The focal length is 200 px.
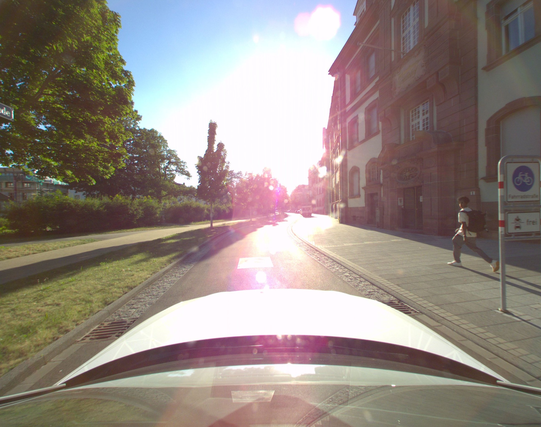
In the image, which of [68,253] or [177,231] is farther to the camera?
[177,231]

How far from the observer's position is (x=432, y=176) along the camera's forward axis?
960cm

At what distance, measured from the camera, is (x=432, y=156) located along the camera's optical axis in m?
9.54

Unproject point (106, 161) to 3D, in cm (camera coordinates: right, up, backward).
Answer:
(-740, 222, -893)

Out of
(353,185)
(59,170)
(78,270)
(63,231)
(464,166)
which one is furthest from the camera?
(353,185)

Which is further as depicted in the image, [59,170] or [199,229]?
[199,229]

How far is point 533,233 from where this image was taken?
6.79m

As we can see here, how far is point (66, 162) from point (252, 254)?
8135 millimetres

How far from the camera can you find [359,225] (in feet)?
52.5

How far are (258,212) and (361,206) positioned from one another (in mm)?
45244

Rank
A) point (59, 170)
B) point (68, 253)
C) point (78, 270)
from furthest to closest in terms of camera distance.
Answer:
point (59, 170) > point (68, 253) > point (78, 270)

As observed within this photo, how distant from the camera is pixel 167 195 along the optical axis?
2334 inches

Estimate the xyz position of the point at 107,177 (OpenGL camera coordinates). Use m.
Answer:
(-7.69, 1.57, -9.35)

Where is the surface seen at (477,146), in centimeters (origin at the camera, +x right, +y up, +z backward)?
(840, 270, -837)

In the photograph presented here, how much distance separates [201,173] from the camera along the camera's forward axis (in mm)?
16026

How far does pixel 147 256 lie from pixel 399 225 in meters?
12.7

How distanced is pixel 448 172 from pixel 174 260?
38.9ft

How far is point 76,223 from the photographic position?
1311cm

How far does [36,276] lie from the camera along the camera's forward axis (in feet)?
14.8

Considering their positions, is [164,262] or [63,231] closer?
[164,262]

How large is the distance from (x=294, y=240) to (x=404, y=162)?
734 centimetres

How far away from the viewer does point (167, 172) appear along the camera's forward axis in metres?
55.6

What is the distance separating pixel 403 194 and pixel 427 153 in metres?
2.91
